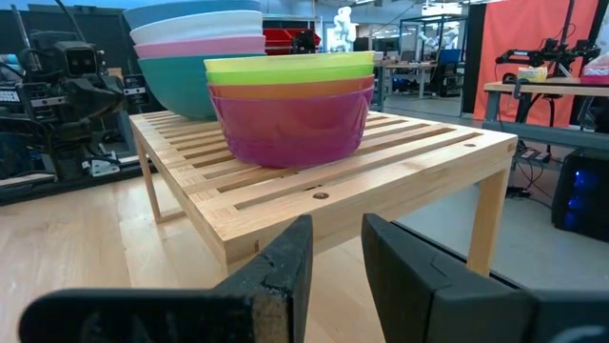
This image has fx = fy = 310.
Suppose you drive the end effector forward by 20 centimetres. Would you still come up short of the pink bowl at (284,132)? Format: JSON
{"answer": false}

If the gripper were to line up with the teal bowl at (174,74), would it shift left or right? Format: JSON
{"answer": "left"}

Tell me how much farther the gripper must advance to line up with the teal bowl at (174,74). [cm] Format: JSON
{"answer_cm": 23.4}

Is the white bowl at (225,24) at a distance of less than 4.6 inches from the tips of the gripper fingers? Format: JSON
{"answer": false}

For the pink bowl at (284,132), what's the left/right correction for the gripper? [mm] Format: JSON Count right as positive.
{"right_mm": -24}

